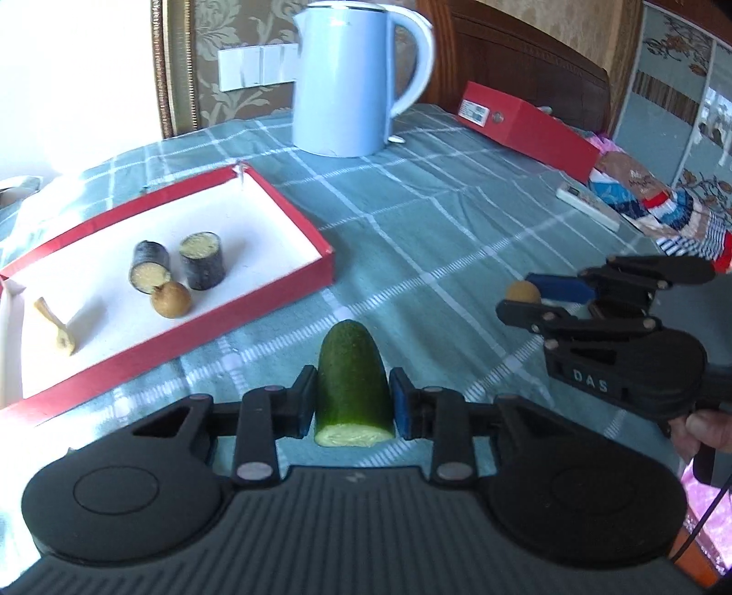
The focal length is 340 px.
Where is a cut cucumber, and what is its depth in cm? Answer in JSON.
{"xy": [354, 412], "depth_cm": 12.5}
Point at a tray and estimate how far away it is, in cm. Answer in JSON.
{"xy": [278, 259], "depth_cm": 29.0}
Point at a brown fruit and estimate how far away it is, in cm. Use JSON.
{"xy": [171, 298], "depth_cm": 21.9}
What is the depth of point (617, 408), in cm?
20.5
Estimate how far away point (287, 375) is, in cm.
21.7
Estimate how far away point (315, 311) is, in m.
0.259
